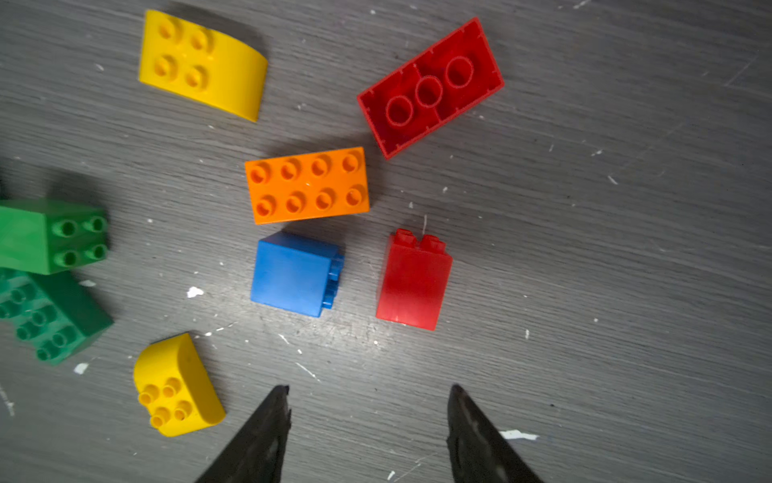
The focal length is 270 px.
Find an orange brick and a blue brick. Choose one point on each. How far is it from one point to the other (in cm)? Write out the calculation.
Orange brick: pixel (304, 186), depth ~ 14.1 cm
Blue brick: pixel (298, 264), depth ~ 13.6 cm
Difference across the image ~ 3.7 cm
Depth difference = 14.1 - 13.6 = 0.5 cm
Total distance = sqrt(difference across the image**2 + depth difference**2) = sqrt(3.7**2 + 0.5**2) = 3.7 cm
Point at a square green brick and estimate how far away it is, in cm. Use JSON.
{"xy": [54, 314], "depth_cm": 16.2}
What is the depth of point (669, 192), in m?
0.147
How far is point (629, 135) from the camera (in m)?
0.143
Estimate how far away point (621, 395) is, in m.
0.170
